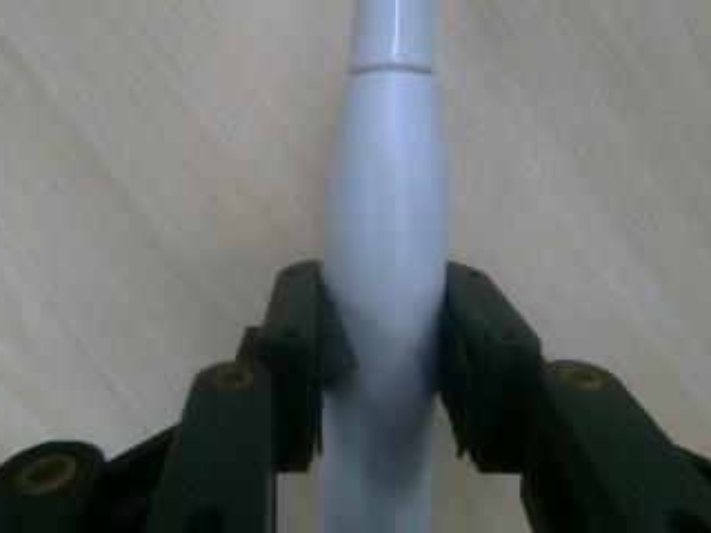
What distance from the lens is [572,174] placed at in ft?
0.431

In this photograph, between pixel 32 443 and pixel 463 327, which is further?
pixel 32 443

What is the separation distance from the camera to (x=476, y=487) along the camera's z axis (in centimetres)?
13.5

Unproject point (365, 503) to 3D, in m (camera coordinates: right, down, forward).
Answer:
(0.002, 0.042, 0.085)

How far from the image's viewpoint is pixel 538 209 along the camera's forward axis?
0.432 feet

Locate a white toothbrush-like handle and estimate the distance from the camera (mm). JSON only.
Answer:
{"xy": [385, 267], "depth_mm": 83}

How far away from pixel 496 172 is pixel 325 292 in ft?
0.218

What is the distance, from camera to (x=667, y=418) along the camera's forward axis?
13.7 centimetres

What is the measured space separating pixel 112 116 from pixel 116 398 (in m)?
0.077

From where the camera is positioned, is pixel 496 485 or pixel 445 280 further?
pixel 496 485

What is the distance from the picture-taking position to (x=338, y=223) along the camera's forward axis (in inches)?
3.36

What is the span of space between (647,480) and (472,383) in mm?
29

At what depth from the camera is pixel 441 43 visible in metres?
0.128

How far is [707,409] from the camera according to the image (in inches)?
5.39

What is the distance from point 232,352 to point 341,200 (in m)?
0.066

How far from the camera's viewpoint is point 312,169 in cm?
12.9

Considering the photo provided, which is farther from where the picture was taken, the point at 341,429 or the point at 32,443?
the point at 32,443

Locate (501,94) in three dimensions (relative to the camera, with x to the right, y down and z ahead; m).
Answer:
(0.038, -0.046, 0.129)
